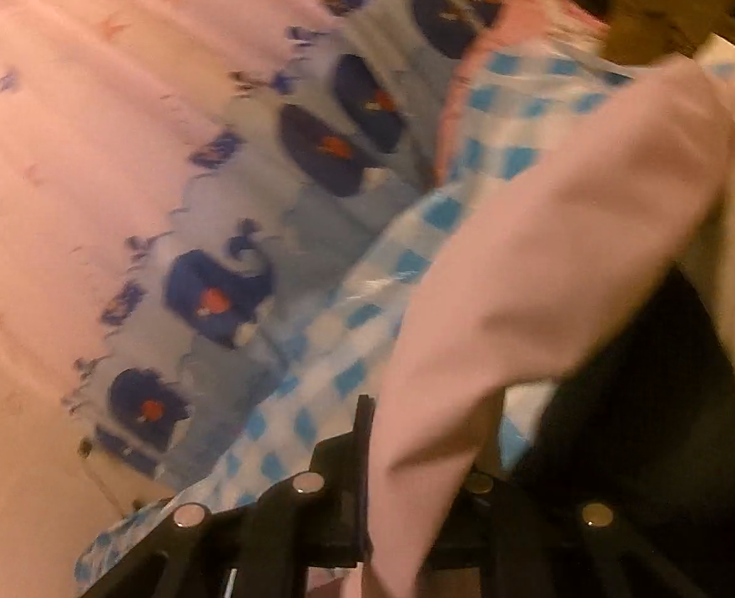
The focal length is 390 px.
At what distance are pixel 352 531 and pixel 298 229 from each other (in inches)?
28.89

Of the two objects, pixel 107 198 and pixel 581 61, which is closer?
pixel 581 61

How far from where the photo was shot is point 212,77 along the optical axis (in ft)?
2.114

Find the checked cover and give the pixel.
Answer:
(391,321)

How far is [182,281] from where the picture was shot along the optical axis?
74.4 cm

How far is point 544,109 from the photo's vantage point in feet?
1.688

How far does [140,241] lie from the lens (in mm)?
722

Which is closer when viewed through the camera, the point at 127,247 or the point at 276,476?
the point at 276,476

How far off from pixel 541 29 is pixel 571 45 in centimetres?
9.1

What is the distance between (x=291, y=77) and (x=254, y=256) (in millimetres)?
371

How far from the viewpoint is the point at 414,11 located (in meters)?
0.680

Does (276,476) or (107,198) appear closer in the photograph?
(276,476)

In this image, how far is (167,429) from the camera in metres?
0.861

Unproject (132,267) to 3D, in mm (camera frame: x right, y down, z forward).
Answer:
(-515, -73, 737)

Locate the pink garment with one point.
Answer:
(555, 246)

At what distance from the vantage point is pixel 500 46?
24.52 inches

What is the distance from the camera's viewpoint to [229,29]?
61.8 cm

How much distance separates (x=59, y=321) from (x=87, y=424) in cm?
27.9

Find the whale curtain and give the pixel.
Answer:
(222,290)

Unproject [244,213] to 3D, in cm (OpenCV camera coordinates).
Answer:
(-24.6, -17.1, 73.7)
